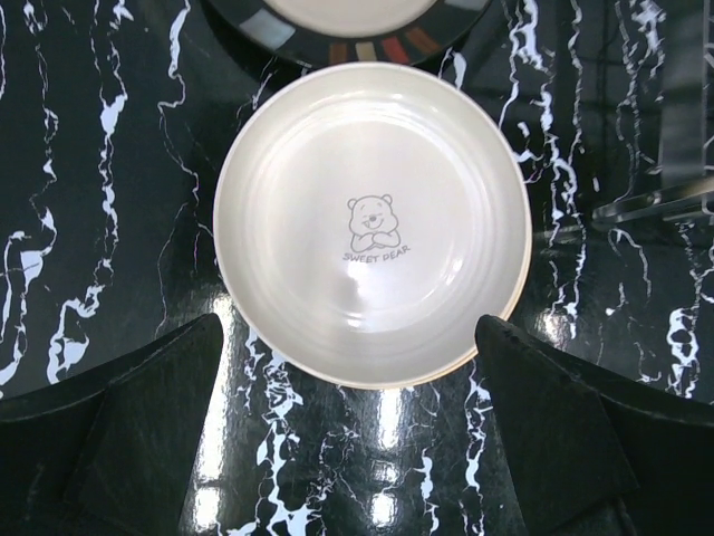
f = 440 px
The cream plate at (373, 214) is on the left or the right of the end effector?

right

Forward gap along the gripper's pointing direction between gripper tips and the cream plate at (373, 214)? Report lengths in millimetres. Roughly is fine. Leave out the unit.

133

